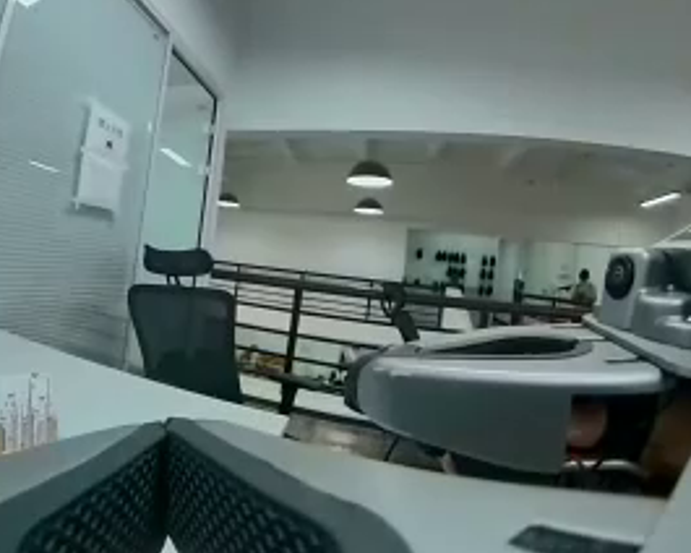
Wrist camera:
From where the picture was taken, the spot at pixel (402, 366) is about 5.4 inches away.
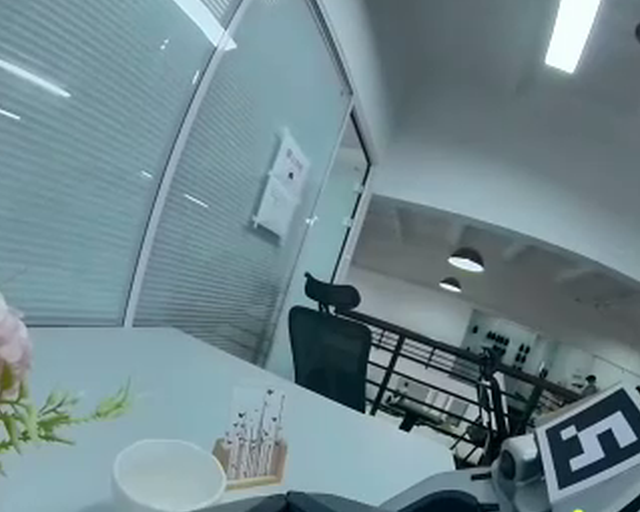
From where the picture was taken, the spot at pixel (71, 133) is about 24.4 inches away.
